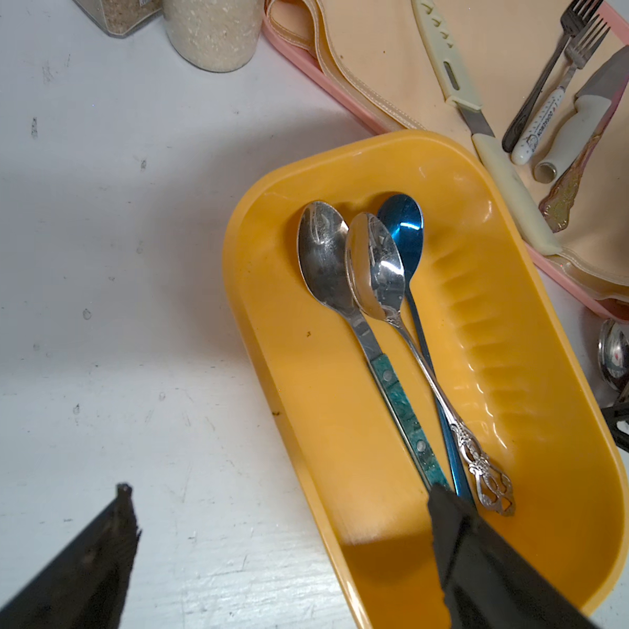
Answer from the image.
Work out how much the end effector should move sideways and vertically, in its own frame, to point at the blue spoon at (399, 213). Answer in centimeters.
It's 7.3 cm to the right and 3.8 cm up in the gripper's frame.

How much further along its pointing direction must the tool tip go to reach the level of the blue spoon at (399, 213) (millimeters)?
158 mm or so.

